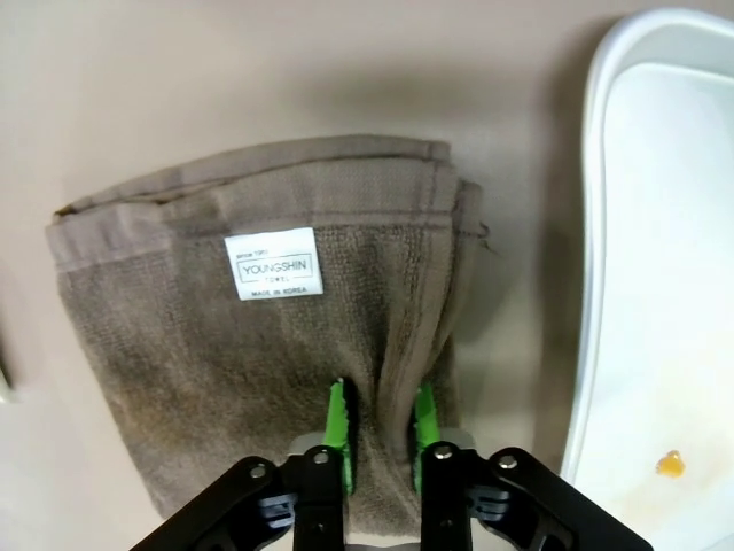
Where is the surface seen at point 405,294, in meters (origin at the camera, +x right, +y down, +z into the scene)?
(0.012, 0.004, 0.130)

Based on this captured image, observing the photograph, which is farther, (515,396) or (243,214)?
(515,396)

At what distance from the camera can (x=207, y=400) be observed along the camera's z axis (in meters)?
0.15

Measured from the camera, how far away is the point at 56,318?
6.34 inches

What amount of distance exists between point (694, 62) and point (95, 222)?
22.9 cm

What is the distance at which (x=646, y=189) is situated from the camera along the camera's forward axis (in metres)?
0.13

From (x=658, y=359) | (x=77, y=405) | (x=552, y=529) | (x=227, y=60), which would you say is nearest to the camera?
(x=552, y=529)

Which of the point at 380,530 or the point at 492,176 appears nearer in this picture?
the point at 492,176

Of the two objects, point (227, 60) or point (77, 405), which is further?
point (77, 405)

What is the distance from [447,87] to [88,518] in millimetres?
328

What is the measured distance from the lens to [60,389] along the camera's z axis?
175 mm

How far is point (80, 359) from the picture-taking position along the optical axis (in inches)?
6.59

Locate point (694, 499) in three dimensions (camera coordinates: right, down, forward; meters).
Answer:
(0.206, 0.136, 0.178)

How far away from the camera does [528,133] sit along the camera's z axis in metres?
0.13

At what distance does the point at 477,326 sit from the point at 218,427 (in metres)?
0.11

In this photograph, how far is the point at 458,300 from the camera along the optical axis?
0.14m

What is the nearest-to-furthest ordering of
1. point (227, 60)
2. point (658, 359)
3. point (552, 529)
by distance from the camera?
point (552, 529)
point (227, 60)
point (658, 359)

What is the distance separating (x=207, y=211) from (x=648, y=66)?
16.1 centimetres

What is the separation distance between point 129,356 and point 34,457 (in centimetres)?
16.5

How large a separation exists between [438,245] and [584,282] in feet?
0.20

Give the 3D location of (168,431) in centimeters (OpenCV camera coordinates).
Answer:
(-8.3, 6.2, 15.5)

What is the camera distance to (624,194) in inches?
5.03

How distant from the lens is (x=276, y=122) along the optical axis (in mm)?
131
